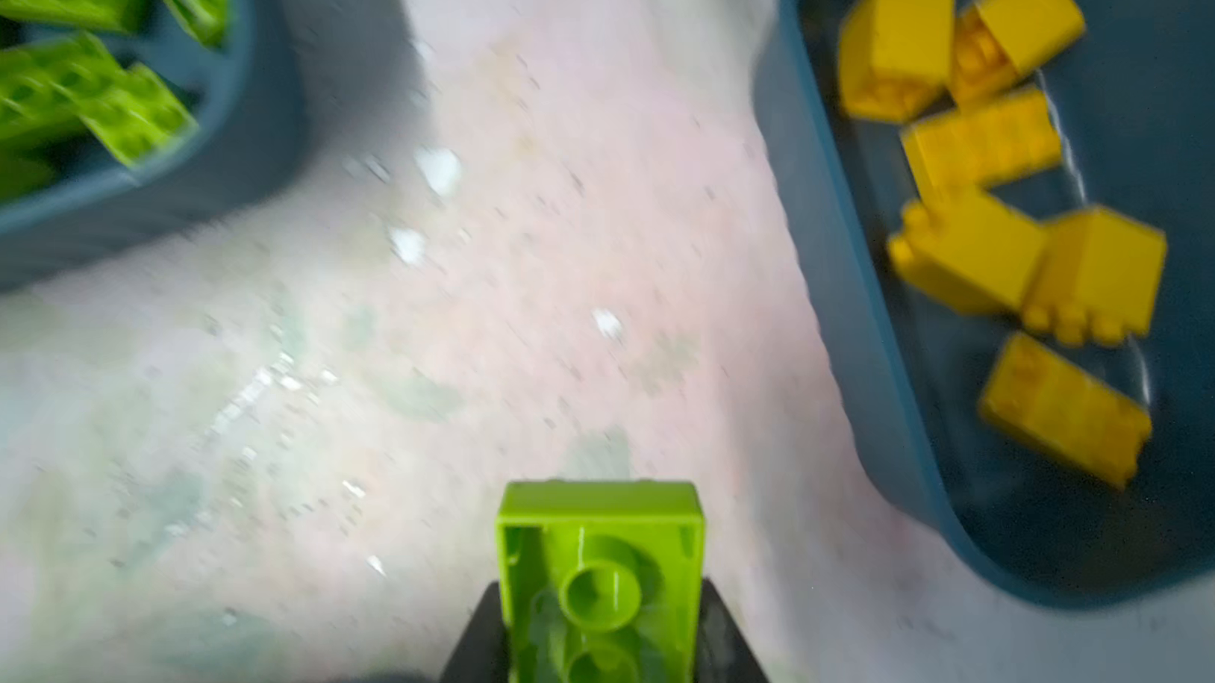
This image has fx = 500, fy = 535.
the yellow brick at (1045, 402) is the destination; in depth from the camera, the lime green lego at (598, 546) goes farther
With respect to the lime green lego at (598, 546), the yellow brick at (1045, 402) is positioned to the right in the frame.
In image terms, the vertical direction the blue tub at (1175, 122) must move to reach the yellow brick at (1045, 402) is down.
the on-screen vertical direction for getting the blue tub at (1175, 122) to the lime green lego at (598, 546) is down
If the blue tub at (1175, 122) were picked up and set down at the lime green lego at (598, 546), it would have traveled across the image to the left.
